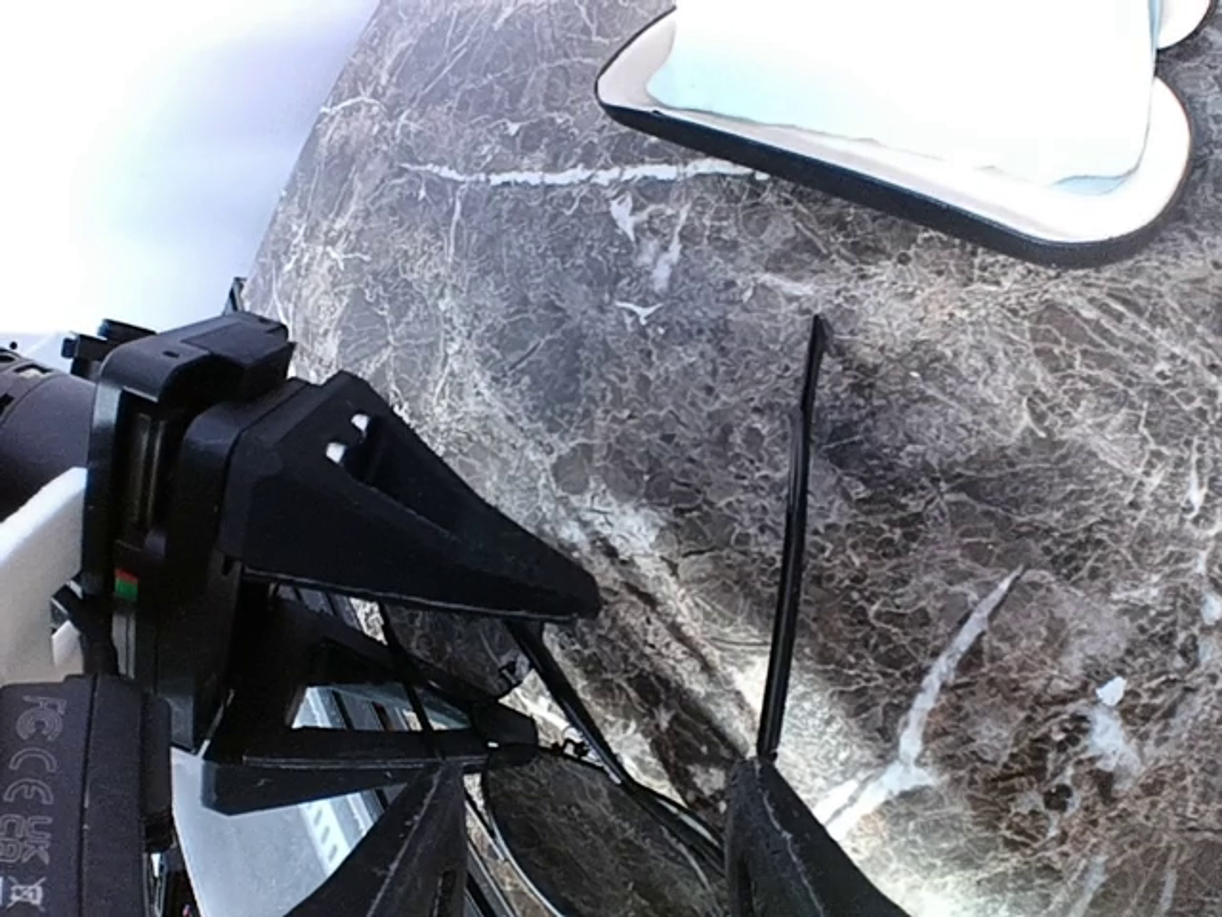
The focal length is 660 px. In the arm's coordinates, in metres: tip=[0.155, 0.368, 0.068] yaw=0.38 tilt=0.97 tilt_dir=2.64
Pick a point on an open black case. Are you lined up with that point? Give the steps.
Open black case: at (898, 77)
Going straight down, the gripper lands at: (595, 792)
Gap right in the picture ~ 0.056 m
Gap up in the picture ~ 0.145 m
Picture right, in the arm's axes = (cos(yaw), sin(yaw)) = (cos(0.38), sin(0.38)) = (0.929, 0.371)
Picture up, in the arm's axes = (-sin(yaw), cos(yaw)) = (-0.371, 0.929)
Move = gap right * picture right + gap up * picture up = 0.056 * (0.929, 0.371) + 0.145 * (-0.371, 0.929) = (-0.002, 0.155) m
Goal = tip + move = (0.155, 0.368) + (-0.002, 0.155) = (0.153, 0.523) m
Length of the move = sqrt((-0.002)**2 + 0.155**2) = 0.155 m
Lined up (within 0.02 m)? 0.155 >= 0.02, so no
